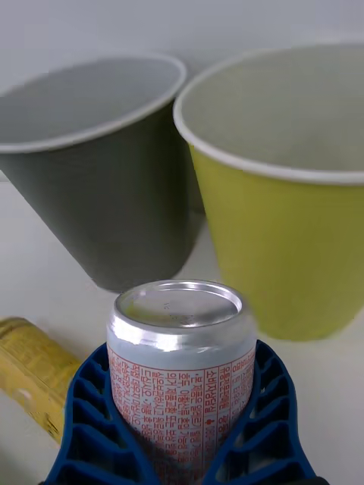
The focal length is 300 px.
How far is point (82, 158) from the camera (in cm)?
22.6
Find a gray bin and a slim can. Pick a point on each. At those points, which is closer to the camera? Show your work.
Gray bin: pixel (108, 162), depth ≈ 23.2 cm
Slim can: pixel (182, 369), depth ≈ 8.3 cm
Comparison: 8.3 < 23.2
Answer: slim can
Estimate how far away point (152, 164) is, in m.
0.255
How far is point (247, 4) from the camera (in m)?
0.261
